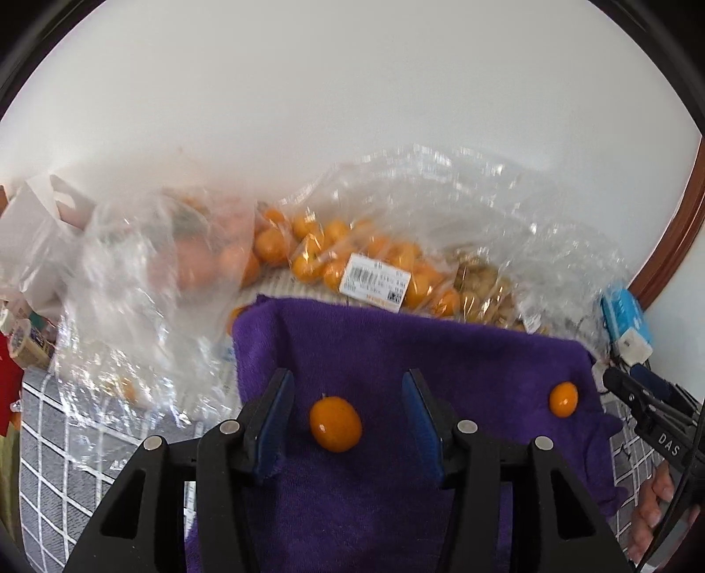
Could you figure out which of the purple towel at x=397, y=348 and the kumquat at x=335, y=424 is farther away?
The purple towel
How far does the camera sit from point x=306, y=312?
191mm
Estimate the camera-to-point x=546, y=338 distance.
215mm
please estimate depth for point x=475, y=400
197mm
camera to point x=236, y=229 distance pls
215mm
